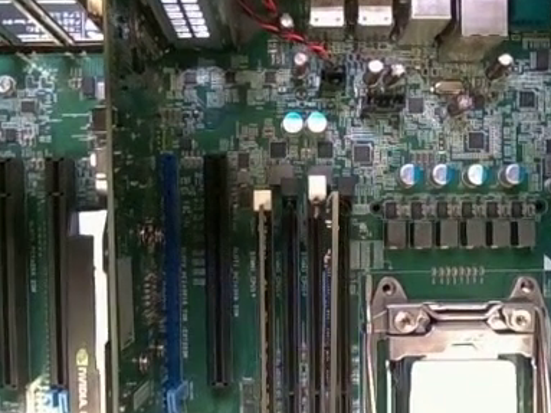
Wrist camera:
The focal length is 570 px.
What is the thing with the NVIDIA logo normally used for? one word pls Graphics
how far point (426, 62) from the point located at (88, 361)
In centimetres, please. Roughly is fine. 17
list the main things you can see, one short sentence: There's a green circuit board, a CPU socket, RAM slots, a blue slot, black expansion slots, capacitors, red wires and an NVIDIA card.
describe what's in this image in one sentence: A top-down close-up of a green computer motherboard with memory slots, expansion slots and a CPU socket at the lower right.
